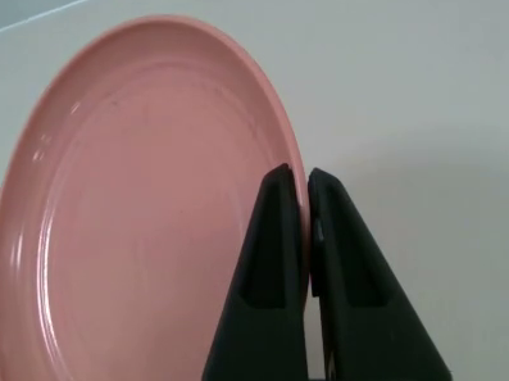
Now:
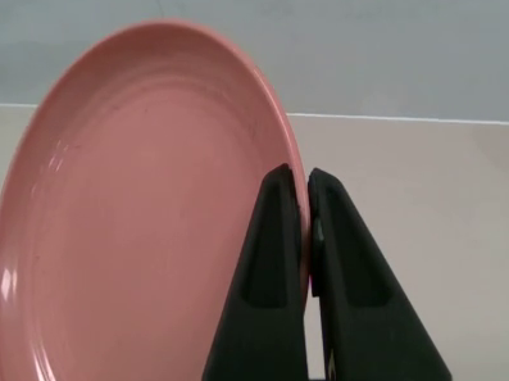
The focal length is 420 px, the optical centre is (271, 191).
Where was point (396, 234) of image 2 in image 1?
[380, 81]
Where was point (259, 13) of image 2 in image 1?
out of view
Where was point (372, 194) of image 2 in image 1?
[339, 31]
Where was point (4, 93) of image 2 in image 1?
out of view
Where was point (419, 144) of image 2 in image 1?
out of view
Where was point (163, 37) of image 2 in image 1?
moved
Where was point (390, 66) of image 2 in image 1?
out of view
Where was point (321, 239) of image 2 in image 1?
on the gripper
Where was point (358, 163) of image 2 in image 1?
out of view
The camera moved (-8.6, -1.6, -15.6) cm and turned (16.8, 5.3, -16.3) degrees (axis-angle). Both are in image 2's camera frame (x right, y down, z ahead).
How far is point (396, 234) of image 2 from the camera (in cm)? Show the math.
Same point in image 1: (380, 81)
Lens distortion: small
Corrected for the turn = (380, 81) rotated by (-16.8, -5.3, 16.3) degrees = (346, 234)
Shift in x = 346 - 396 = -50 px
Pixels from centre = 346 - 271 = 75 px
Depth = (focal length · move right - pixels from centre · move ahead) / shift = (420 · (-8.6) - 75 · (-15.6)) / (-50) = (-3612 - (-1170)) / (-50) = -2442 / (-50) = 48.8 cm
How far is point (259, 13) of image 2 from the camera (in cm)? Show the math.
Same point in image 1: out of view, so can't triangulate
Depth ≈ 68.8 cm
